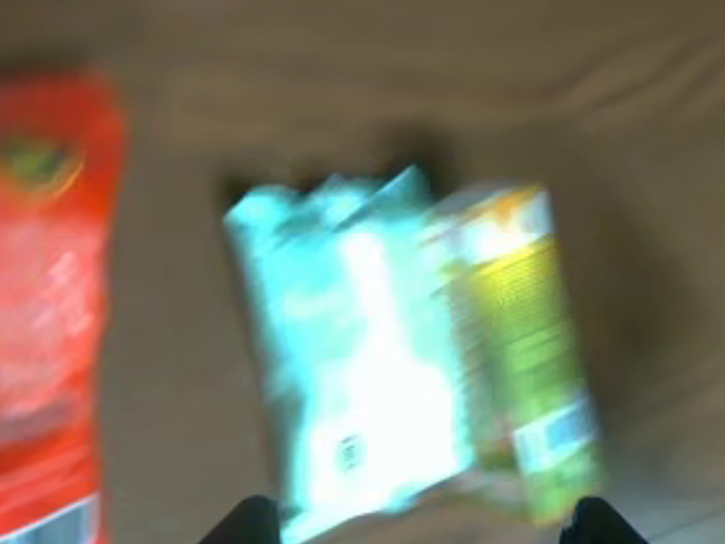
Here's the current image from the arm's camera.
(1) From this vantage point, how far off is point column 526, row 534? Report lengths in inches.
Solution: 15.9 inches.
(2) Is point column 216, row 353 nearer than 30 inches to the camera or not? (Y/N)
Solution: Y.
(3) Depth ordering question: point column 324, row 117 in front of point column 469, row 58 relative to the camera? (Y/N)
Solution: Y.
